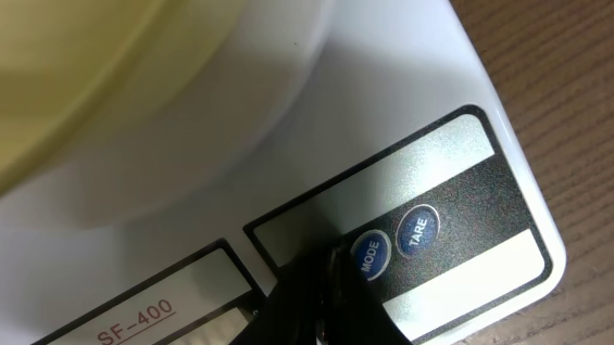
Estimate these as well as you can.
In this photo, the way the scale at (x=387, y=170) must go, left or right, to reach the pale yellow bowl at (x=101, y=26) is left.
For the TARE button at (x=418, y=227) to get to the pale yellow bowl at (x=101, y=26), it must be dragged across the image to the left.
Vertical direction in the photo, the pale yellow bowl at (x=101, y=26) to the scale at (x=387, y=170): down.
